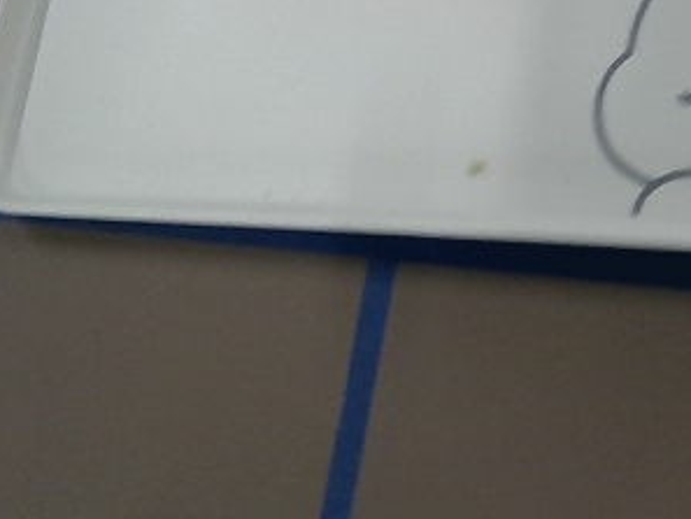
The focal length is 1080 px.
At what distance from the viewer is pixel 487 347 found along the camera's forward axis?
313 mm

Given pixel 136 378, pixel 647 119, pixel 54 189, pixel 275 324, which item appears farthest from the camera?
pixel 54 189

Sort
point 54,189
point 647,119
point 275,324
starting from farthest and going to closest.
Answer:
1. point 54,189
2. point 275,324
3. point 647,119

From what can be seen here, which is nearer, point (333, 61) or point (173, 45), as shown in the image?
point (333, 61)

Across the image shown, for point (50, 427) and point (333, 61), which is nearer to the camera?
point (333, 61)

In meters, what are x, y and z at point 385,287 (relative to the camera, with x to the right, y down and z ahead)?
(0.012, 0.008, 0.334)

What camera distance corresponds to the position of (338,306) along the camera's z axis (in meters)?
0.341

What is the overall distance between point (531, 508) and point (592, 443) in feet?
0.080

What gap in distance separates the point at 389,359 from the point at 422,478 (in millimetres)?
36

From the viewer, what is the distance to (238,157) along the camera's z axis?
37.0 cm

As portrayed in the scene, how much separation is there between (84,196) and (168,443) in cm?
10.0

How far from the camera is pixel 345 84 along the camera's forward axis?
1.163 feet

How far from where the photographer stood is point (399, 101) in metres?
0.343

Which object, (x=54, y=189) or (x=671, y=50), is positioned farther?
(x=54, y=189)

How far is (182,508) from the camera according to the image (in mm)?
354

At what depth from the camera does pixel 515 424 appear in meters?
0.304

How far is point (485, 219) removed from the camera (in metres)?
0.317

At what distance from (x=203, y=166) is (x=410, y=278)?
0.093 m

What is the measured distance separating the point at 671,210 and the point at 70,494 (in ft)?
0.730

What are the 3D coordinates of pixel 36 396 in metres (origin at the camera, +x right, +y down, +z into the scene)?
(-0.111, 0.049, 0.396)

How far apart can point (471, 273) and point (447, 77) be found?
0.208 feet

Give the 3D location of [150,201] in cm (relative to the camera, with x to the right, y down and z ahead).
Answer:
(-7.0, -2.1, 38.5)

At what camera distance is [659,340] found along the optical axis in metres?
0.289
